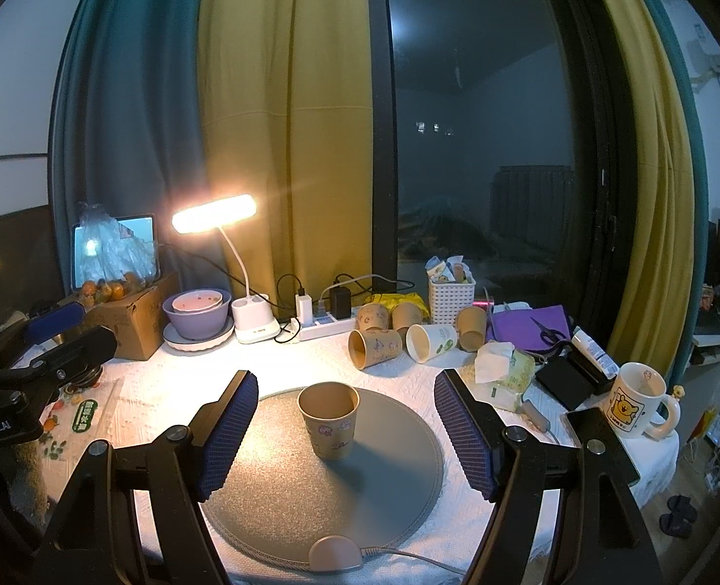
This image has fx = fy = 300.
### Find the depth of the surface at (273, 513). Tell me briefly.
Its depth is about 24.5 centimetres.

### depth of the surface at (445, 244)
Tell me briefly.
Estimated at 87.0 centimetres.

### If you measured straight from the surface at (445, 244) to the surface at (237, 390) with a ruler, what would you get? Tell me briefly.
The distance is about 85.3 centimetres.

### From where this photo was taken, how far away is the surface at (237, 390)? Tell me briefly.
I'd say 9.3 centimetres.

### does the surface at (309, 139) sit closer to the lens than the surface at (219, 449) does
No

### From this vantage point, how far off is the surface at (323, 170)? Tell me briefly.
Roughly 59.1 centimetres from the viewpoint.

